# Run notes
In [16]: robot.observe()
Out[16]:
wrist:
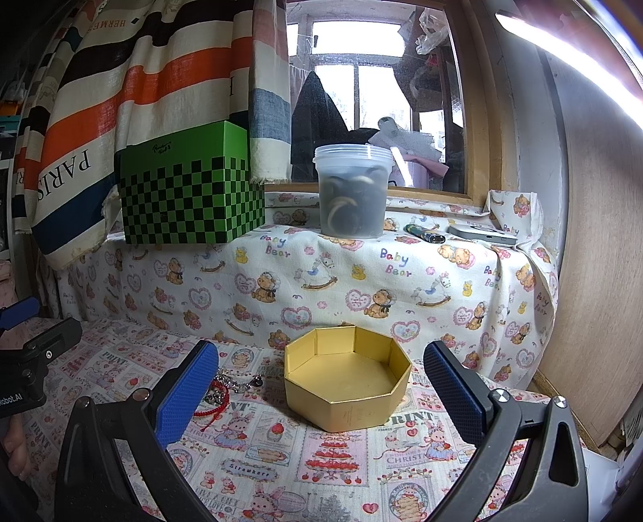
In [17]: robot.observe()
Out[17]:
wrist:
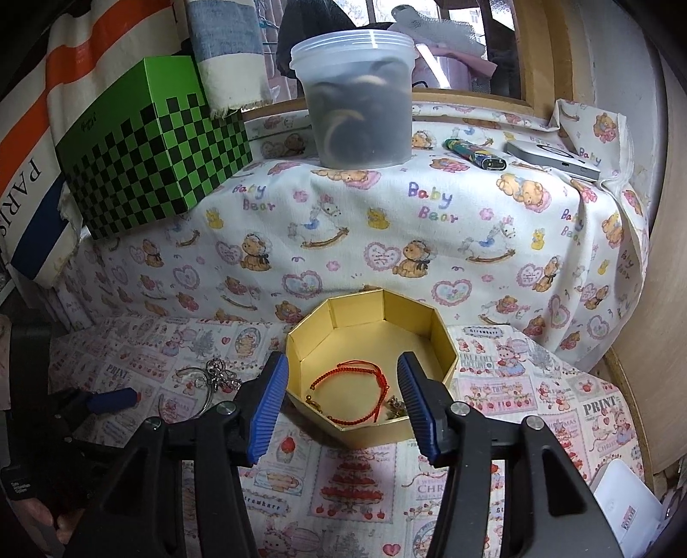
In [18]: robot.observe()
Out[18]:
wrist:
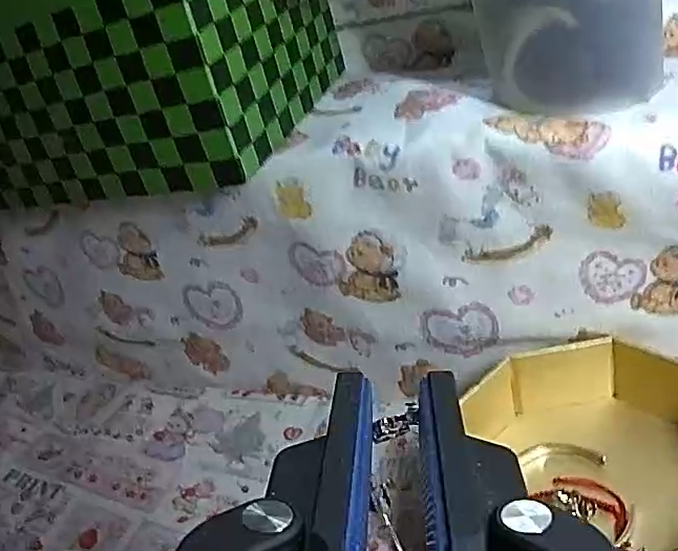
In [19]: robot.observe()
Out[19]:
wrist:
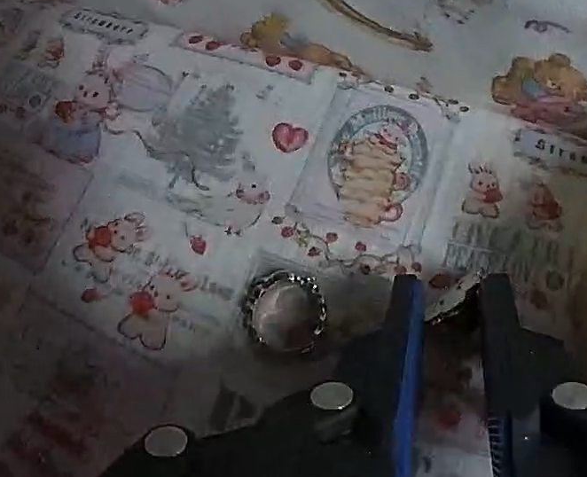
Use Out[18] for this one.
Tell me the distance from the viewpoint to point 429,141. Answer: It's about 24.7 cm away.
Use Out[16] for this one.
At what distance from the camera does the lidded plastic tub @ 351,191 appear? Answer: Roughly 25.3 cm from the viewpoint.
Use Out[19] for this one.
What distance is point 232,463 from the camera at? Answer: About 7.6 cm from the camera.
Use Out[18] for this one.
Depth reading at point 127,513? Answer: It's about 30.3 cm away.
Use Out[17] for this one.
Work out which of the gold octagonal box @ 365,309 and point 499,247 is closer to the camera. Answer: Point 499,247 is nearer the lens.
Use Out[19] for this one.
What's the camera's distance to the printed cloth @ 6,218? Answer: Approximately 15.6 cm.
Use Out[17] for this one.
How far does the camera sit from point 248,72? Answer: Maybe 15.7 cm.
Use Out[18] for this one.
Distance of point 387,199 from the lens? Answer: Estimated at 26.4 cm.
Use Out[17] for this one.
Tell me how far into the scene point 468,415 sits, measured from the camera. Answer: 6.9 cm, roughly.
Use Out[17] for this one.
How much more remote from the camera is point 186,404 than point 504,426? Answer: 12.7 cm behind.
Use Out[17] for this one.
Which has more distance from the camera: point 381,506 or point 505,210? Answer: Point 505,210.
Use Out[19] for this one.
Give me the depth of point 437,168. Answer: I'd say 14.6 cm.
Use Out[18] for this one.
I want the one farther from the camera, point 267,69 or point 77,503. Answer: It's point 77,503.
